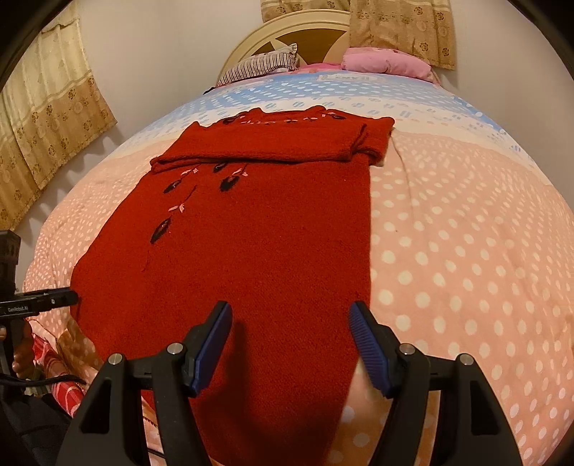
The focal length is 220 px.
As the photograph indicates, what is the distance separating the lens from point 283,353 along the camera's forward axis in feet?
0.359

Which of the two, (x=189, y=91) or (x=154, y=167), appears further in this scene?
(x=189, y=91)

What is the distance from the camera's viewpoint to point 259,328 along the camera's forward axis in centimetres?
12.1

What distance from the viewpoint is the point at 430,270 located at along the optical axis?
12.6cm

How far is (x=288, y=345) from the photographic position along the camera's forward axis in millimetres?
112

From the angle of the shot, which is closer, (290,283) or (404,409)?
(404,409)

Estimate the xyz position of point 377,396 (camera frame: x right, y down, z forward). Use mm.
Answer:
(47, 80, 90)

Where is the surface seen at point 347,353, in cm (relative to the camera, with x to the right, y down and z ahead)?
(3.0, 5.7, 10.5)

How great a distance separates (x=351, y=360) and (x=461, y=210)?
0.162 metres

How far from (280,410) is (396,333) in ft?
0.253

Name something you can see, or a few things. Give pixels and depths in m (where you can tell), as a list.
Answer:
- pink pillow (387, 62)
- red checked cloth (61, 391)
- striped pillow (261, 66): 1.204 m

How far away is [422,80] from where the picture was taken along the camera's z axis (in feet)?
2.542

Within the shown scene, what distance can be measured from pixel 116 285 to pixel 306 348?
0.604 ft

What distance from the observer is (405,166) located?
0.214m

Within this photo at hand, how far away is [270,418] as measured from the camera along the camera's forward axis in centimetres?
8.8

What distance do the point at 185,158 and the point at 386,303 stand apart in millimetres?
326

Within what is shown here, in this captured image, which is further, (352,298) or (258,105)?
(258,105)

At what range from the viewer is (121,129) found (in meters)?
1.283
